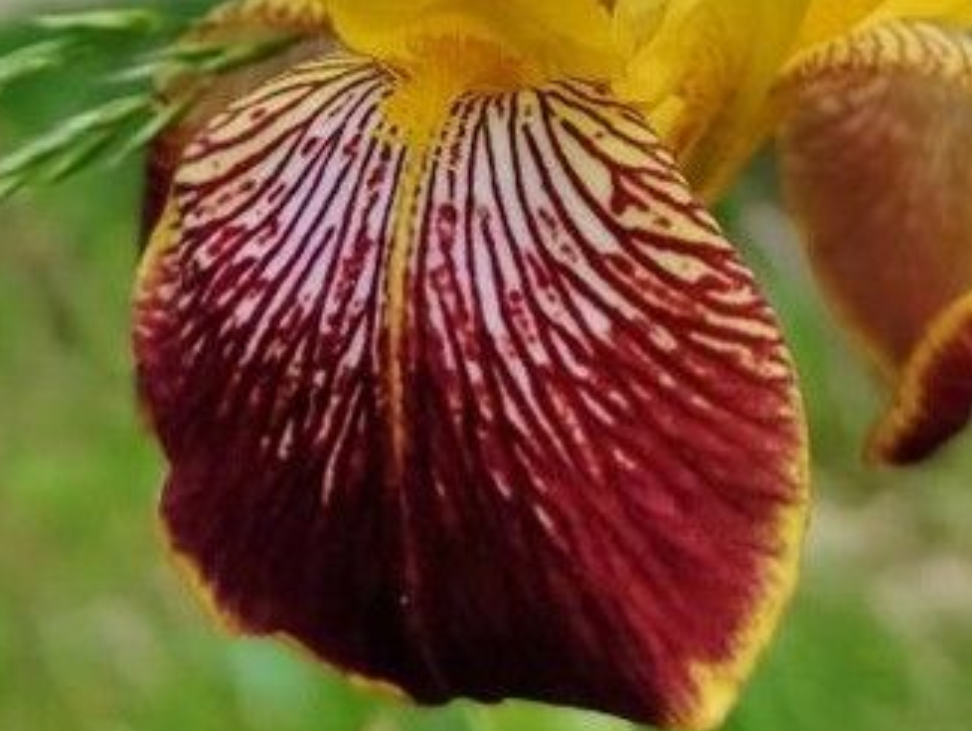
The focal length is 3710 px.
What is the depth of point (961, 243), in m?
0.377
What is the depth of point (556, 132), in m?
0.332
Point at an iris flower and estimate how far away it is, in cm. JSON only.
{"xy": [588, 13], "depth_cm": 34.3}
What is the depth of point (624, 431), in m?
0.309
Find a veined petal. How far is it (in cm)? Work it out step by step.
Position in the image: (469, 395)
Edges: (189, 150), (755, 645)
Span in pixels = √((755 - 189)² + (645 - 150)²) = 752 px
Real span ≈ 6.3 cm
Distance from the camera = focal length · real span / span in pixels = 3710 · 6.3 / 752 = 31.1 cm
